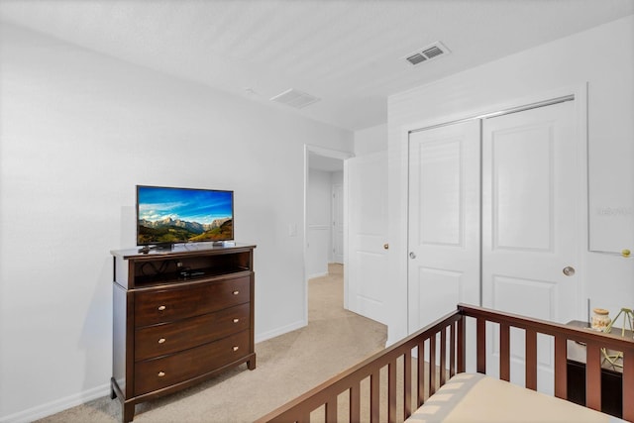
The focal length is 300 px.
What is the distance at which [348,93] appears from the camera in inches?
114

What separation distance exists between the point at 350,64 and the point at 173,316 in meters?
2.23

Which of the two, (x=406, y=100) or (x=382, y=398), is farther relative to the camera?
(x=406, y=100)

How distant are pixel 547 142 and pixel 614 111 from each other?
1.16 feet

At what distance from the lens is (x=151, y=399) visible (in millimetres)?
1985

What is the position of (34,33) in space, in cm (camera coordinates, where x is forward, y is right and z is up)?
(193, -180, 113)

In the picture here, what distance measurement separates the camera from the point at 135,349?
1.90 metres

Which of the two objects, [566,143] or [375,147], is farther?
[375,147]

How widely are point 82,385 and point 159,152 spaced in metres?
1.76

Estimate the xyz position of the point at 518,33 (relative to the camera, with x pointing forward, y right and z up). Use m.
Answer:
(1.93, 1.28, 1.13)

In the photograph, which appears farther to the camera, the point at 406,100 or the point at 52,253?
the point at 406,100

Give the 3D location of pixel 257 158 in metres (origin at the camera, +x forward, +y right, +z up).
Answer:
(3.11, -0.61, 0.54)

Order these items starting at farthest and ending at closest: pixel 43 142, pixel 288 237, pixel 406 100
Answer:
pixel 288 237 → pixel 406 100 → pixel 43 142

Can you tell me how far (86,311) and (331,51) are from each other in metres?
2.50

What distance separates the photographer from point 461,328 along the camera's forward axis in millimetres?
1616

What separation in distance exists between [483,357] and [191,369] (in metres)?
1.85

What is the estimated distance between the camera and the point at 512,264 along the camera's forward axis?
2.22m

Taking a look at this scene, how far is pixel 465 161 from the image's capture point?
2.46 metres

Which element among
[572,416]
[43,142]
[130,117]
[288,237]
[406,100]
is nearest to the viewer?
[572,416]

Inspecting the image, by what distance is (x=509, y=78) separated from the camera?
7.30ft

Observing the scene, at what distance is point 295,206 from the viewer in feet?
11.3

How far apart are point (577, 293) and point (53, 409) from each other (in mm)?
3429

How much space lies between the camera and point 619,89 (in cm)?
179
